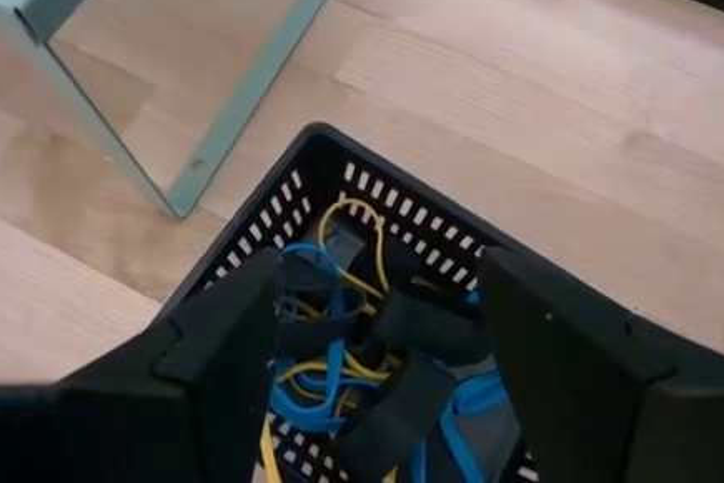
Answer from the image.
Euclidean distance to the black perforated basket at <357, 200> from fingertips - 12.7 cm.
